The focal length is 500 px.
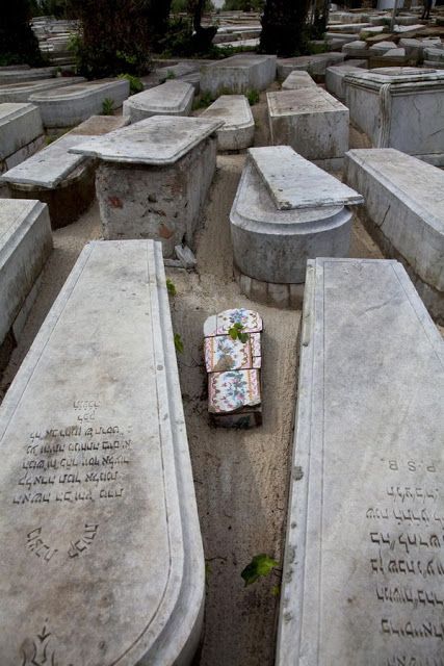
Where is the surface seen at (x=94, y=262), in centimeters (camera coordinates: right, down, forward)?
(-85, -47, 333)

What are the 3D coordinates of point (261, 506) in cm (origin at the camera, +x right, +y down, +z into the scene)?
(19, 85, 246)

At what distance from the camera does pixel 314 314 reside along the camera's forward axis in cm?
277

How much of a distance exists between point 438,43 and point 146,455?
12815mm

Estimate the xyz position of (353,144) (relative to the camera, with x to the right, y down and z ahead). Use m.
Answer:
(1.71, -2.47, 6.52)

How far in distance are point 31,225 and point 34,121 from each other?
3.58m

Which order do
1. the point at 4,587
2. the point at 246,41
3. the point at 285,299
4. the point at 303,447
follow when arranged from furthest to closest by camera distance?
the point at 246,41
the point at 285,299
the point at 303,447
the point at 4,587

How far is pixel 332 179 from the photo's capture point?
4.04m

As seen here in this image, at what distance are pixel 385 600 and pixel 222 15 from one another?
28.1m

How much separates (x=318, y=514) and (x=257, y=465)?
36.1 inches

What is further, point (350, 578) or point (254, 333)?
point (254, 333)

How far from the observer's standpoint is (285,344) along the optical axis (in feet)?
11.2

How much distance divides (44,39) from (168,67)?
27.7 feet

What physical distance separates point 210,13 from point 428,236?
24.2m

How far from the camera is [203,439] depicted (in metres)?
2.80

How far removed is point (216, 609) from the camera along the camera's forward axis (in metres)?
2.06

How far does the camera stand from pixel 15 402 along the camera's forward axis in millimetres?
2193

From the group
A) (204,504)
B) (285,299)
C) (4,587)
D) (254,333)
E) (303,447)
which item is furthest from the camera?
(285,299)

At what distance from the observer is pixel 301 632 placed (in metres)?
1.47

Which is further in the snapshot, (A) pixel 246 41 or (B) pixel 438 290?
(A) pixel 246 41

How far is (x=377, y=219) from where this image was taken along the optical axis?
177 inches

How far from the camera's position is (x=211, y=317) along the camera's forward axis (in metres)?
3.45
